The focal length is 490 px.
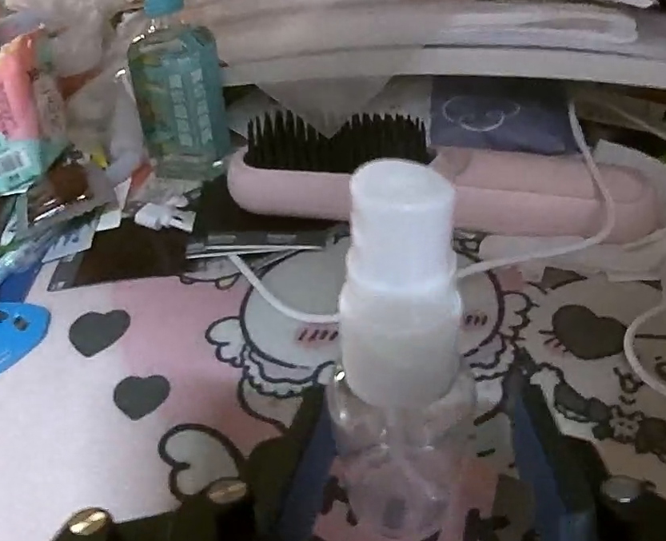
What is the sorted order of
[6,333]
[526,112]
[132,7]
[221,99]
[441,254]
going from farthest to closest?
[132,7]
[221,99]
[526,112]
[6,333]
[441,254]

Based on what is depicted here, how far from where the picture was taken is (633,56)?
166 mm

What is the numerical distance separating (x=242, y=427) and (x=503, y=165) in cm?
14.6

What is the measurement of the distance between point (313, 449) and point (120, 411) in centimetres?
9.5

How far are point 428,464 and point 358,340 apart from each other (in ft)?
0.120

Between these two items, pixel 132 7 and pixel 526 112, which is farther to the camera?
pixel 132 7

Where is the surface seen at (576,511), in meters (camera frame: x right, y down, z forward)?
(0.038, 0.040, 0.066)

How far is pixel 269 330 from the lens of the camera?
179 millimetres

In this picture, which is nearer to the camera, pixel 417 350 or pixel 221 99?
pixel 417 350

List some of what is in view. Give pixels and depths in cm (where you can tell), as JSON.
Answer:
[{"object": "pink cartoon mat", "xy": [26, 448], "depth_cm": 14.5}, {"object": "pink hairbrush", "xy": [532, 192], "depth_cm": 18.8}, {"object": "green bottle", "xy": [178, 89], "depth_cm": 24.5}, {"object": "small clear spray bottle", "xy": [398, 336]}, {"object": "white cable", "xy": [629, 348]}]

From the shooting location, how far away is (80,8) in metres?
0.352

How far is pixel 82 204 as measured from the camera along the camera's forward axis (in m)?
0.237

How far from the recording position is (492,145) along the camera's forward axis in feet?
0.705

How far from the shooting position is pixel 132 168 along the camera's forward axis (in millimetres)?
278

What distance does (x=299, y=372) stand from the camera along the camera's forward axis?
0.163 metres

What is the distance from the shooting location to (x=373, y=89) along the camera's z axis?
0.202 meters

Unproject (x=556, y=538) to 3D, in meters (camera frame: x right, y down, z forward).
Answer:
(0.035, 0.045, 0.067)

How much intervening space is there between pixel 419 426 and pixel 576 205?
14.0cm
